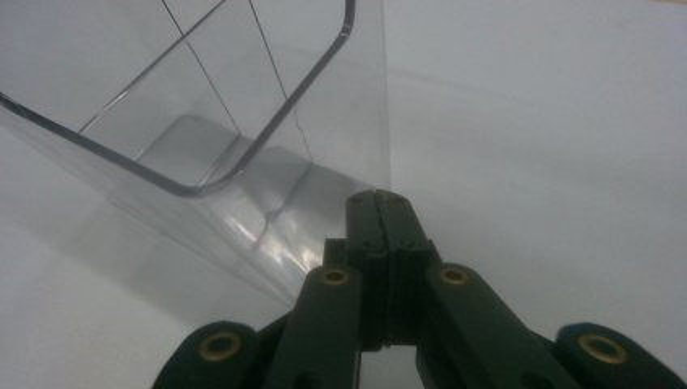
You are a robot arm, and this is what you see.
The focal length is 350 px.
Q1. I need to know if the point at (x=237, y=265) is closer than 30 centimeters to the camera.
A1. yep

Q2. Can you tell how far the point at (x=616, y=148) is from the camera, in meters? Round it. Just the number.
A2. 0.14

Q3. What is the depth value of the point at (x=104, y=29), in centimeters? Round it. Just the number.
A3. 25

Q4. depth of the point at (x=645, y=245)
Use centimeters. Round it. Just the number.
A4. 12

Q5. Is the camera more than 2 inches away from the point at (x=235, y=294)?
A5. yep

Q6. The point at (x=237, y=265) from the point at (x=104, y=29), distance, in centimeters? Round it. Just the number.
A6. 23

